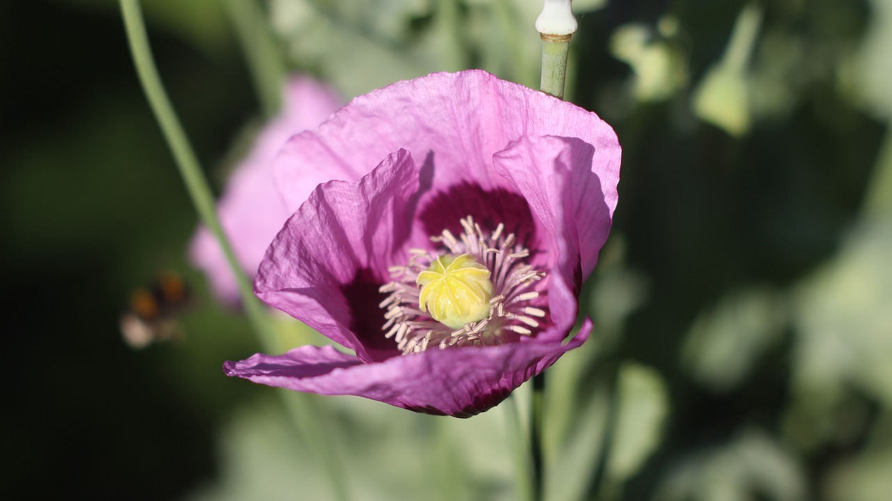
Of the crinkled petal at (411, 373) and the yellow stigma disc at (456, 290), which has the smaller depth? The crinkled petal.
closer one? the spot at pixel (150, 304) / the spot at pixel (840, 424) The spot at pixel (150, 304).
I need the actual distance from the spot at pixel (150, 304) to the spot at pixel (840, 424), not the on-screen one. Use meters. 0.212 m.
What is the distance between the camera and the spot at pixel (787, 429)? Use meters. 0.397 m.
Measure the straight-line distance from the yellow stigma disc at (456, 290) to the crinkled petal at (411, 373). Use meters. 0.055 m.
